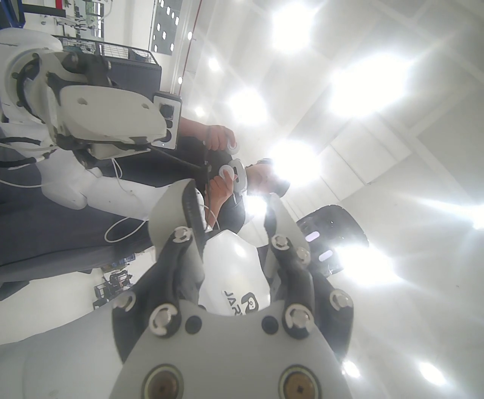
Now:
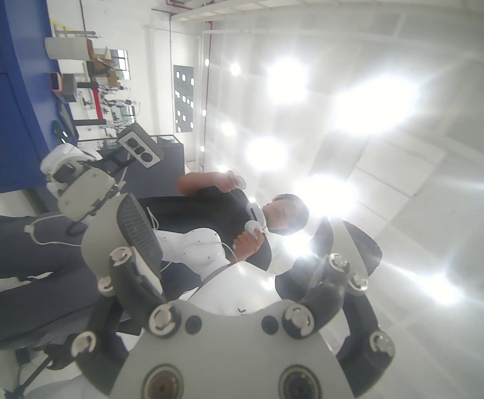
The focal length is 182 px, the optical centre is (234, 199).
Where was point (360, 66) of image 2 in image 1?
[370, 39]
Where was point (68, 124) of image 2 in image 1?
[13, 6]
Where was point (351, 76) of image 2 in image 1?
[357, 47]
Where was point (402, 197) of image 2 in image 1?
[358, 182]
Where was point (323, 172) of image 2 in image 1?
[299, 141]
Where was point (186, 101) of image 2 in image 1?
[170, 14]
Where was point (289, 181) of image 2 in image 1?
[266, 140]
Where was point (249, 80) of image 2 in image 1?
[250, 11]
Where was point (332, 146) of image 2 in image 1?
[316, 117]
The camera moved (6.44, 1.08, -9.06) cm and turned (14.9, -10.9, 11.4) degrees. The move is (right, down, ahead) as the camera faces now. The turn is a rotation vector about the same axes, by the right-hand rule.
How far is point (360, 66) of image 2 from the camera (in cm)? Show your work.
In image 1: (370, 39)
Lens distortion: too large to triangulate
Estimated depth ≈ 403.1 cm
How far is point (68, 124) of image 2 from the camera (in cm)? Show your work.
In image 1: (13, 6)
Lens distortion: too large to triangulate
Estimated depth ≈ 70.4 cm
